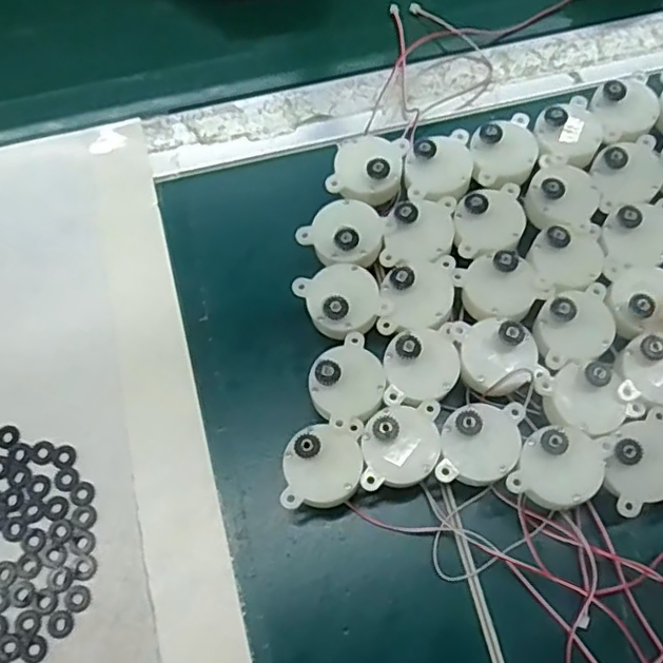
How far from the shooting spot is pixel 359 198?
309mm

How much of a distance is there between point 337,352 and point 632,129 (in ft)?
0.59

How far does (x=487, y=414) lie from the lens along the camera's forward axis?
0.26 m

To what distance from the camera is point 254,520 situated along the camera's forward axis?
0.27 metres

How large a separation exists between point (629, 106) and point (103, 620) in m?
0.34

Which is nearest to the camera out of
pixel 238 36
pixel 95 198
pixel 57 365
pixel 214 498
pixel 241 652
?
pixel 241 652

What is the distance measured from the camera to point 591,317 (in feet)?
0.91

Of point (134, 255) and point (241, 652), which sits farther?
point (134, 255)

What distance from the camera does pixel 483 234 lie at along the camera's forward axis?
295 mm

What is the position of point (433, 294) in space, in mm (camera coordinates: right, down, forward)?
(45, -15, 283)

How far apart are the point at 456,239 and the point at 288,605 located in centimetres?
17.6

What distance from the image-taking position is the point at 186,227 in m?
0.33

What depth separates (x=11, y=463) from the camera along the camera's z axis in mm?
283

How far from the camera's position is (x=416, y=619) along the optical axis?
0.25 m

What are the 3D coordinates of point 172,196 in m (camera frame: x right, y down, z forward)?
(-0.082, -0.068, 0.341)

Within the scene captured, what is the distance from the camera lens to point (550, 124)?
315 millimetres

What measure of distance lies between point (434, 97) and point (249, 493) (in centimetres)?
23.1

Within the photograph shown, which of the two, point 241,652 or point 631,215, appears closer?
point 241,652

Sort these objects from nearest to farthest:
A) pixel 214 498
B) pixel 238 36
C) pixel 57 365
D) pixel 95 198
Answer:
pixel 214 498 < pixel 57 365 < pixel 95 198 < pixel 238 36

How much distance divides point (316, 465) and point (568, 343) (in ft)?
0.39

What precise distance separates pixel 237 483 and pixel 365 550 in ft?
0.20

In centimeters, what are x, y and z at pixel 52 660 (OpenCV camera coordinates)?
(-11.3, 13.4, 25.1)

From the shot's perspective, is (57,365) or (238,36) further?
(238,36)
